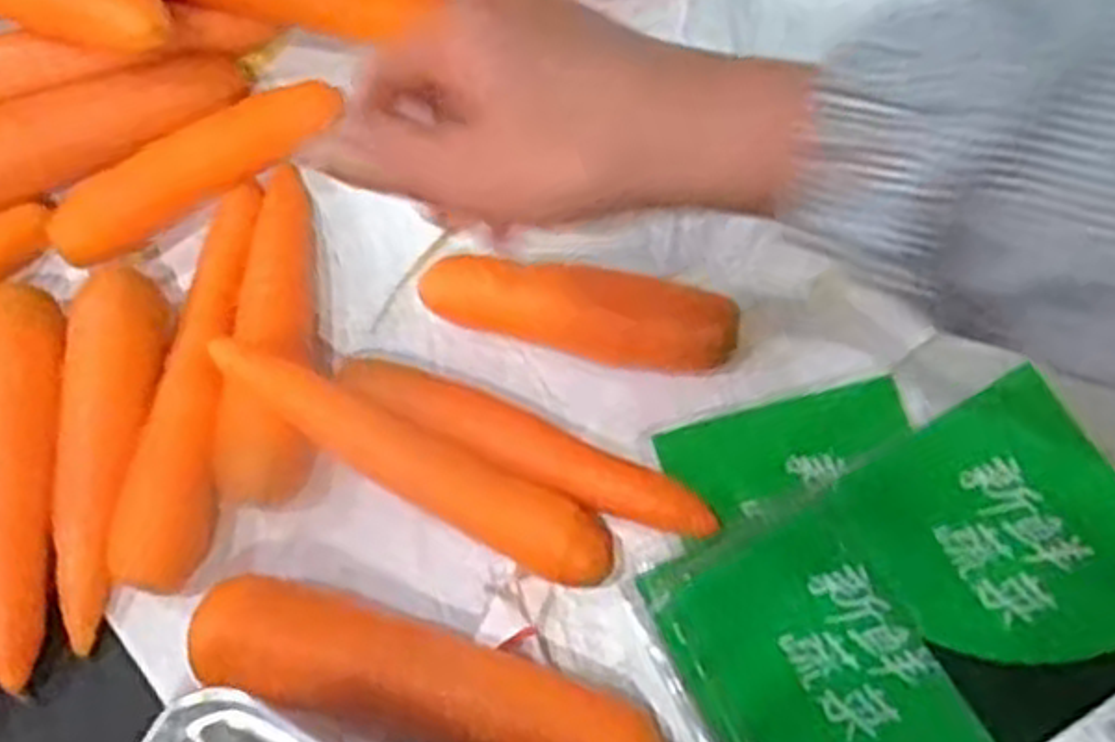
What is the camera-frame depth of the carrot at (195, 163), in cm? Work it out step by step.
Opposite edges: (53, 247), (336, 88)
Physical size across the line of sight: about 13.3 cm
Size in the image = sqrt((336 - 53)^2 + (247 - 88)^2) = 325 px
Focal length: about 1250 px
Depth = focal length * physical size / size in the image = 1250 * 13.3 / 325 = 51.2 cm
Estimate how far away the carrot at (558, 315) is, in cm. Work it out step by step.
Opposite edges: (418, 280), (739, 341)
Physical size across the line of sight: about 12.9 cm
Size in the image = sqrt((739 - 418)^2 + (341 - 280)^2) = 327 px
Depth = focal length * physical size / size in the image = 1250 * 12.9 / 327 = 49.3 cm
